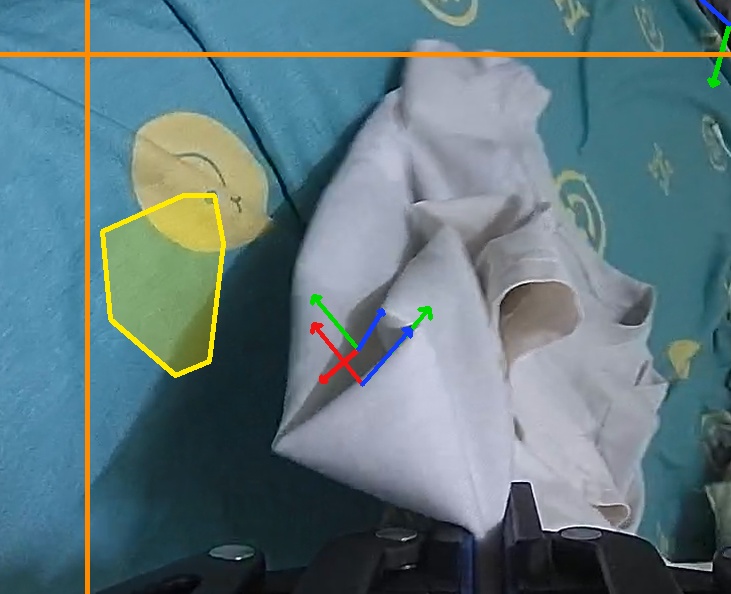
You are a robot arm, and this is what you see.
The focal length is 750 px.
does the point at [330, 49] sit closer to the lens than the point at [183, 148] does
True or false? false
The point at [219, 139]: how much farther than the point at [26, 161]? 6.4 cm
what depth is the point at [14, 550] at 21.8 cm
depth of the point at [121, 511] 24.8 cm
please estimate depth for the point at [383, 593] 9.7 cm
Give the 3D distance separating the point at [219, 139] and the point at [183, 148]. 2.0 cm
